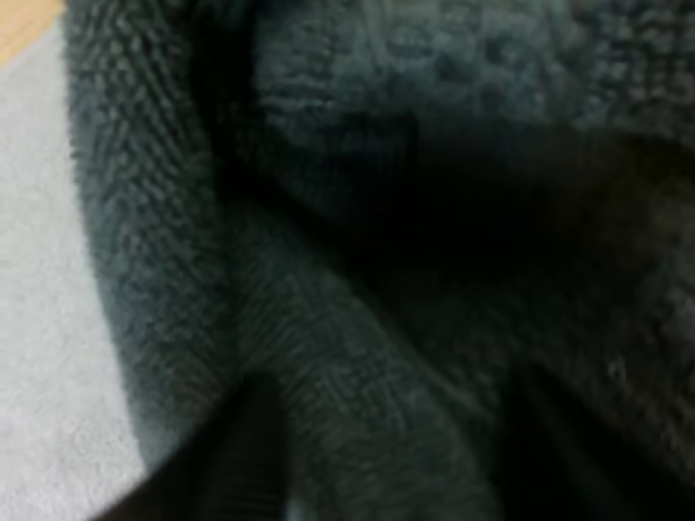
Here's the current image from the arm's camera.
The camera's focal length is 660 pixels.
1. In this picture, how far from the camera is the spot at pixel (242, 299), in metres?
0.181 metres
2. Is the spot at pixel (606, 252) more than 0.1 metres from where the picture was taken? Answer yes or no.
yes
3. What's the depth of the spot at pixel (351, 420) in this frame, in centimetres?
16.5 centimetres
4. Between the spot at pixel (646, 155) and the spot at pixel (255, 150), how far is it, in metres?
0.110 metres
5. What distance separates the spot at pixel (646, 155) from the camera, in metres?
0.170 metres
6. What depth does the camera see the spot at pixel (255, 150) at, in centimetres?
20.2 centimetres
